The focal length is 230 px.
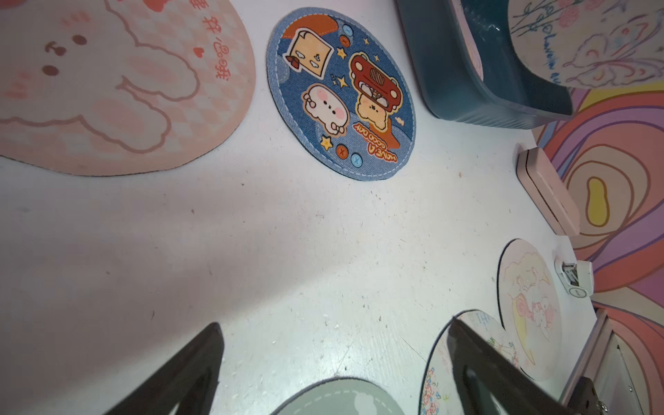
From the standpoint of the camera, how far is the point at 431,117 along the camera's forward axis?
311mm

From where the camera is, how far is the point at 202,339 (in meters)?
0.083

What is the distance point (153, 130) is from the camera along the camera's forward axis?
14.9cm

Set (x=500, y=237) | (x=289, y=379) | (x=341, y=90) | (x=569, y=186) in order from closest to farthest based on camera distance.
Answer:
1. (x=289, y=379)
2. (x=341, y=90)
3. (x=500, y=237)
4. (x=569, y=186)

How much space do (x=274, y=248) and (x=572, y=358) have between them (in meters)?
0.512

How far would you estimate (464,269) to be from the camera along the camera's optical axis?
0.914 ft

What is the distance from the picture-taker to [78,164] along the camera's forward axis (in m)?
0.127

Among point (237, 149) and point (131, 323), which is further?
point (237, 149)

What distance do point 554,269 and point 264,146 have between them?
51.0cm

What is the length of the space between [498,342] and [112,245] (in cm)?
37.9

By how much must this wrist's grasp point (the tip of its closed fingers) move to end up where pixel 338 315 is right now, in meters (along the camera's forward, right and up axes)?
(0.091, 0.005, -0.034)

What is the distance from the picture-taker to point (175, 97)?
0.159m

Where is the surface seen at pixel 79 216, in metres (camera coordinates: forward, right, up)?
(0.124, -0.135, -0.007)

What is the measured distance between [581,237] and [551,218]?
0.166 meters

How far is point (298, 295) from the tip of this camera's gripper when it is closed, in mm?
83

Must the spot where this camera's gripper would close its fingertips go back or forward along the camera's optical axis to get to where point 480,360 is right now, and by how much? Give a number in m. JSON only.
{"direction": "back", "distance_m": 0.021}

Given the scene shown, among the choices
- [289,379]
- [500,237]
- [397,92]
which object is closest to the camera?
[289,379]

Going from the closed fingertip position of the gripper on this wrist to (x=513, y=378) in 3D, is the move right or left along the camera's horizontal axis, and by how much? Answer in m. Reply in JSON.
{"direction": "right", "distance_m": 0.050}

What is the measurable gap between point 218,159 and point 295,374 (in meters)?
0.151

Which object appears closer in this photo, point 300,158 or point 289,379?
point 289,379

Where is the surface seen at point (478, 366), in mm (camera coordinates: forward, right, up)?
(75, 47, -49)

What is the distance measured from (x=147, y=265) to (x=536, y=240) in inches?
20.42

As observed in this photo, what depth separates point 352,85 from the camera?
0.247 m

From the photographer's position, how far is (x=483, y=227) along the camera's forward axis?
12.54 inches

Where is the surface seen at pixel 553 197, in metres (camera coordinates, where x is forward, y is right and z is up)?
(0.395, 0.376, 0.009)

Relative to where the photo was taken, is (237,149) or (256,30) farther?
(256,30)

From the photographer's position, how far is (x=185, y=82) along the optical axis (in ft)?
0.540
